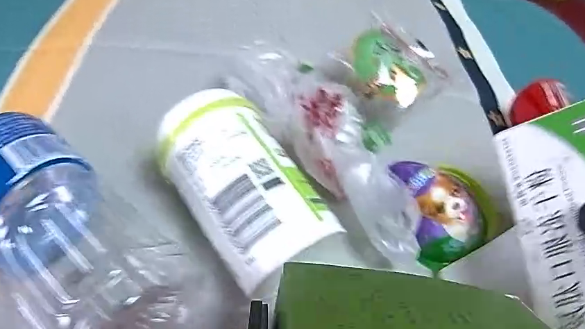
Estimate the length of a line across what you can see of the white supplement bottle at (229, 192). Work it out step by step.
True span ≈ 4.8 cm
Edges: (194, 218), (284, 152)
Span in pixels = sqrt((284 - 194)^2 + (218 - 152)^2) = 112 px
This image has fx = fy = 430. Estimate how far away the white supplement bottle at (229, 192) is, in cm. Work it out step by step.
Distance from the camera = focal length * true span / span in pixels = 430 * 4.8 / 112 = 18.4 cm
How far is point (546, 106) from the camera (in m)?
0.252
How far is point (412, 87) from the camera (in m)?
0.253
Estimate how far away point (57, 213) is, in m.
0.138
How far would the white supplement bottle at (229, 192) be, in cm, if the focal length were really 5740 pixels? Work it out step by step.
Distance from the camera = focal length * true span / span in pixels = 5740 * 4.8 / 112 = 246.0 cm
